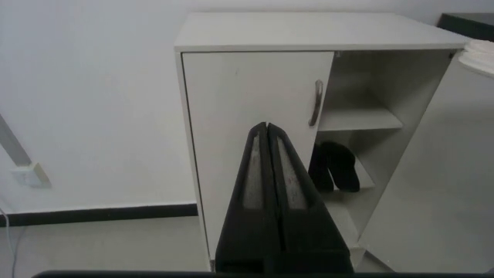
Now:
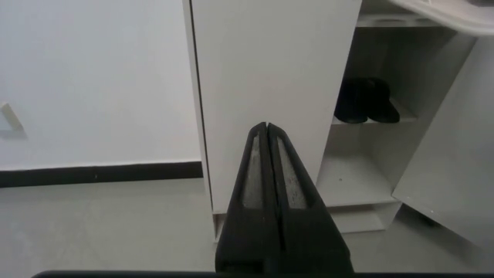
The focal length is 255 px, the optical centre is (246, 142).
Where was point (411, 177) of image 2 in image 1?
[370, 231]
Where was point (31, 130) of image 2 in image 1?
[56, 181]
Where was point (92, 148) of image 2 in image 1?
[106, 194]
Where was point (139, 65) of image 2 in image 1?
[148, 134]
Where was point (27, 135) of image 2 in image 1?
[52, 185]
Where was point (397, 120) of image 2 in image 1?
[358, 189]
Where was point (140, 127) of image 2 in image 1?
[148, 178]
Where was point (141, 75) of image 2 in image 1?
[150, 141]
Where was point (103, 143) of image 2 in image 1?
[116, 190]
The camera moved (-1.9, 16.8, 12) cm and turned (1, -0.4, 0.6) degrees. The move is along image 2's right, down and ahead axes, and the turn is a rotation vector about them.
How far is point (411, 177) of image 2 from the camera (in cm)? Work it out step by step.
In image 1: (370, 231)
Lens distortion: small
With the camera's turn undone = (370, 231) rotated by (-1, 0.4, -0.6) degrees = (374, 235)
Parallax in y = 235 - 177 = 58 px
Pixels from centre = 235 - 142 = 93 px
Depth = (focal length × move down - pixels from centre × move ahead) / parallax = (255 × 16.8 - 93 × 12) / 58 = (4284 - 1116) / 58 = 3168 / 58 = 54.6 cm
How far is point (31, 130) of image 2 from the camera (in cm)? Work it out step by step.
In image 1: (56, 181)
Lens distortion: small
With the camera's turn undone = (56, 181) rotated by (-1, 0.4, -0.6) degrees = (59, 187)
Parallax in y = 187 - 130 = 57 px
Pixels from centre = 187 - 142 = 45 px
Depth = (focal length × move down - pixels from centre × move ahead) / parallax = (255 × 16.8 - 45 × 12) / 57 = (4284 - 540) / 57 = 3744 / 57 = 65.7 cm
